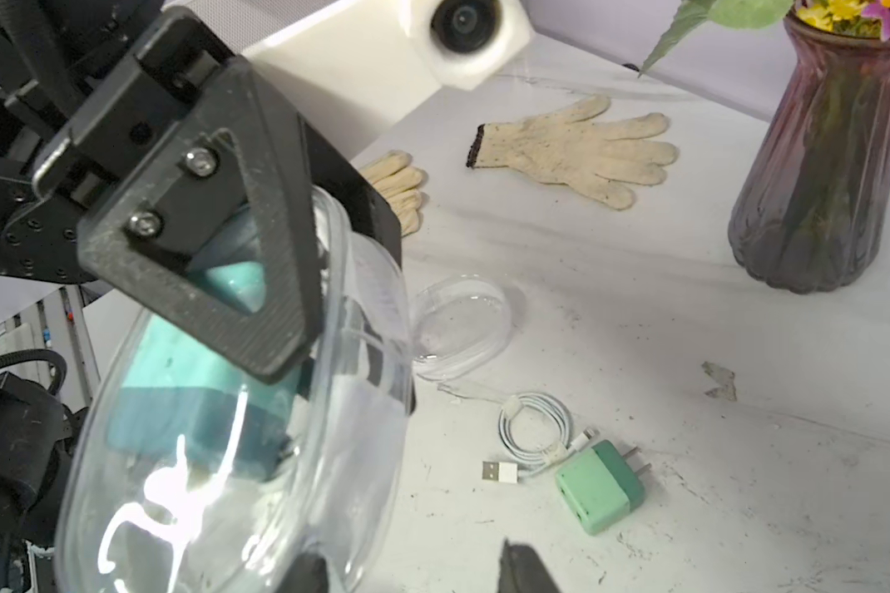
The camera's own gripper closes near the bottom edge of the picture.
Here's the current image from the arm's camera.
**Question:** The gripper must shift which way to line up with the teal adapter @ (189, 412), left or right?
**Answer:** Left, that's it.

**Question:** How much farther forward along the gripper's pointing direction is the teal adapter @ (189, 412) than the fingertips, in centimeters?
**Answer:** Roughly 3.4 centimeters ahead of the tips.

